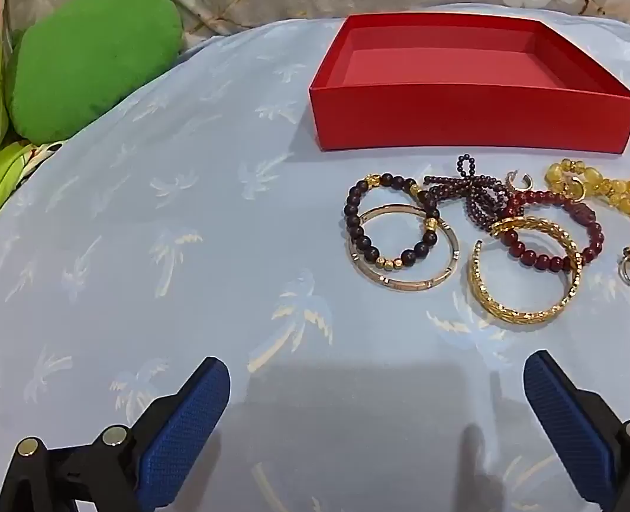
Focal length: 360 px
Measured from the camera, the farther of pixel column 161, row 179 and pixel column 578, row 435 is pixel column 161, row 179.
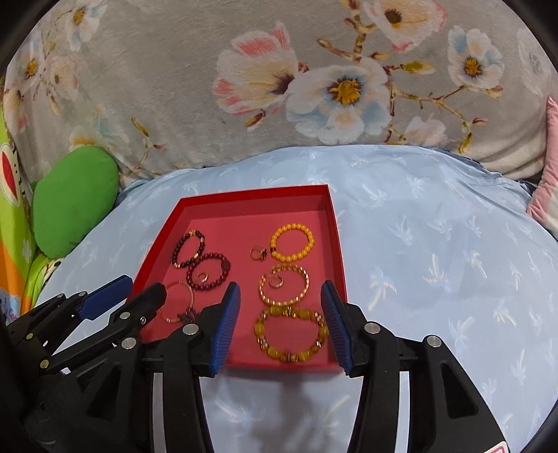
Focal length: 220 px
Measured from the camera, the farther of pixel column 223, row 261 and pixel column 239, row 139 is pixel column 239, row 139.
